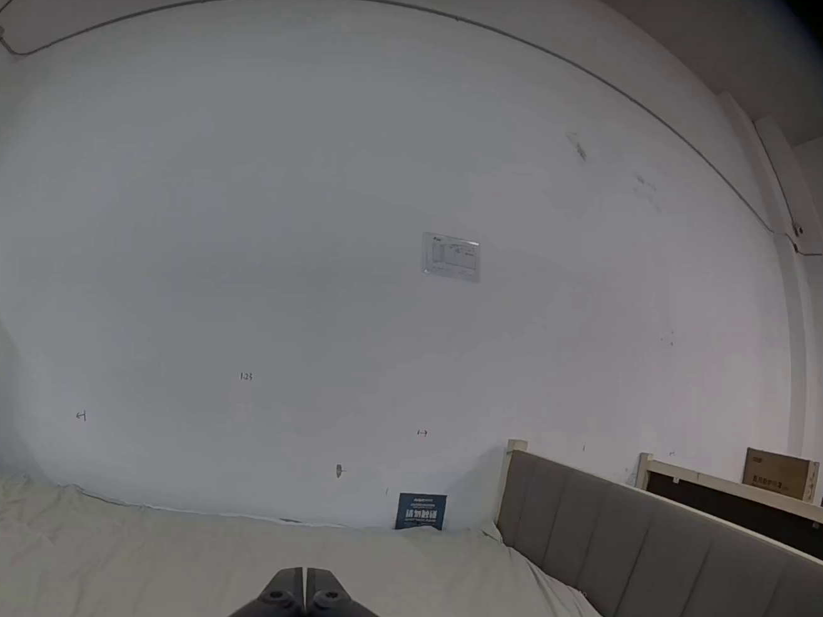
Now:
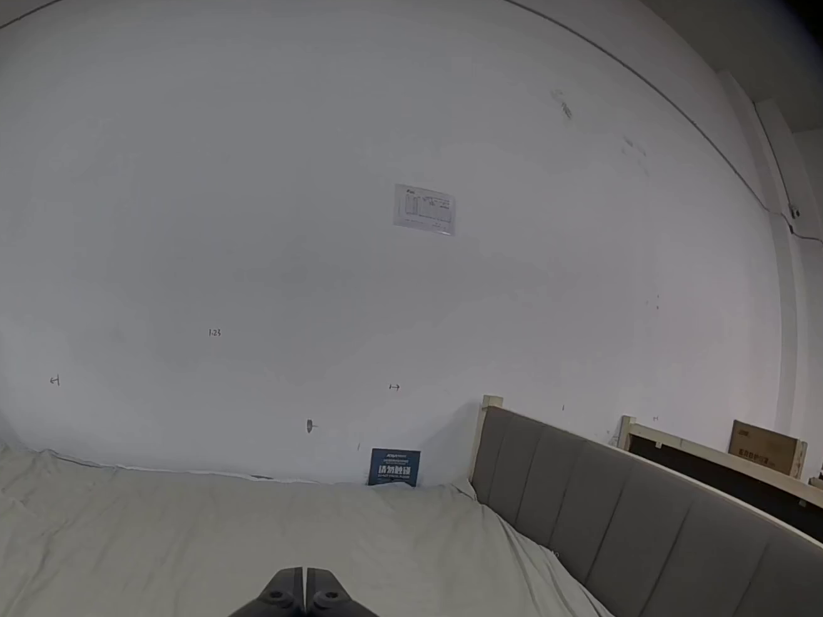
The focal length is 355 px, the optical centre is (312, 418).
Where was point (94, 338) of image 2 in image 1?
[124, 376]
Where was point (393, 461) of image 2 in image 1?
[420, 505]
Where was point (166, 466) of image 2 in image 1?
[192, 507]
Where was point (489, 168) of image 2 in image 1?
[510, 213]
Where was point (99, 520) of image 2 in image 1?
[132, 561]
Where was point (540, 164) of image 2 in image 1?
[558, 207]
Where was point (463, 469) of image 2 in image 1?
[488, 512]
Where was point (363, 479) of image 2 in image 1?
[391, 524]
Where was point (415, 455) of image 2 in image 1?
[442, 499]
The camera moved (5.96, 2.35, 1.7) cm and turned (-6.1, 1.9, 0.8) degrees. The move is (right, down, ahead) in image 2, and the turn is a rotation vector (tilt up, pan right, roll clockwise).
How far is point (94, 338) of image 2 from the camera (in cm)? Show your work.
In image 1: (124, 376)
Lens distortion: too large to triangulate
Depth ≈ 111.3 cm
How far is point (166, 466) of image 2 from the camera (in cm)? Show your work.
In image 1: (192, 507)
Lens distortion: too large to triangulate
Depth ≈ 120.6 cm
